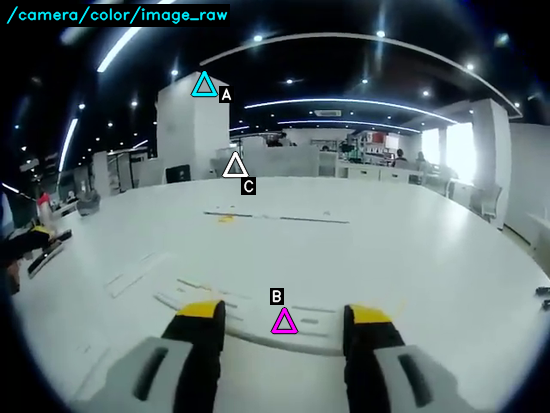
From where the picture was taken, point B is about 10.9 cm away.
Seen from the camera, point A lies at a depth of 222.0 cm.
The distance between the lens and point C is 246.2 cm.
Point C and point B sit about 258.7 cm from each other.
